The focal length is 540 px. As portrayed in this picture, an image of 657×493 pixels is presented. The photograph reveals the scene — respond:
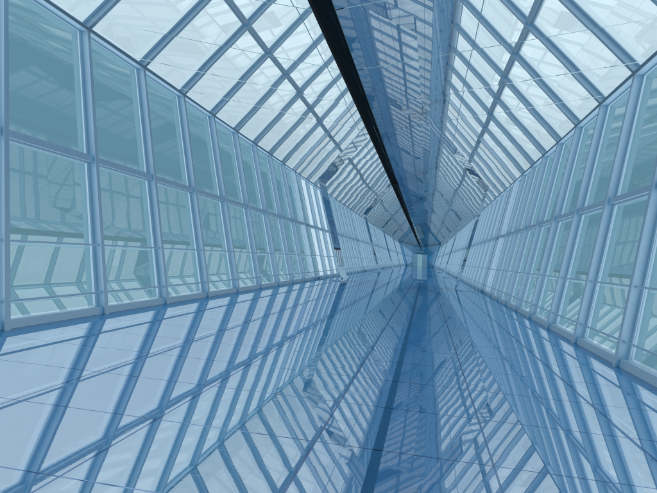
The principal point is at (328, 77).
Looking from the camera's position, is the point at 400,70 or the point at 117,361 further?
the point at 400,70

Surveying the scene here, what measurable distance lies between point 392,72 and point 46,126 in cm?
4154

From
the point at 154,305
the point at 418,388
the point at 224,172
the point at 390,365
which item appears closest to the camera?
the point at 418,388

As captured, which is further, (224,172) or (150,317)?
(224,172)

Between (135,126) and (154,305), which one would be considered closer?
(154,305)

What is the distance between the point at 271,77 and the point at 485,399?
5.88 meters

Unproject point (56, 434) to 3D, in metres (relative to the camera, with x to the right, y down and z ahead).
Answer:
(-1.50, 1.97, 2.99)

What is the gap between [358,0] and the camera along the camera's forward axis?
572cm

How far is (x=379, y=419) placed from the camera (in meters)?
3.72

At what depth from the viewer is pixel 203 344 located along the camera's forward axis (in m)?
6.03

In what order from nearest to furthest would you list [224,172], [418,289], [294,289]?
1. [294,289]
2. [418,289]
3. [224,172]

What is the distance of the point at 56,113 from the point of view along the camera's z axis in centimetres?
4260

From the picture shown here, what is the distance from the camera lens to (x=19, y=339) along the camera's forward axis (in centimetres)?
556

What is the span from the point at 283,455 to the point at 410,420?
1186mm

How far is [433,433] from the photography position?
3505 millimetres

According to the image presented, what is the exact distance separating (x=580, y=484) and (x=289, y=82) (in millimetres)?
6999

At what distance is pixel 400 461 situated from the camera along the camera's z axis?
2973mm

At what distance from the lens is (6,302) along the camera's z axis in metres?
6.08

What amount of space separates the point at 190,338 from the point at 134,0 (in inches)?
169

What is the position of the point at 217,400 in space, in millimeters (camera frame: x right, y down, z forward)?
(-798, 2316, 3896)

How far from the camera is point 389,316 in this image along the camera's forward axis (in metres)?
10.5

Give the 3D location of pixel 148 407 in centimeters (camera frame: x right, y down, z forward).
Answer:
(-120, 219, 361)

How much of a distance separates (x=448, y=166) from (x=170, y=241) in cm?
2083
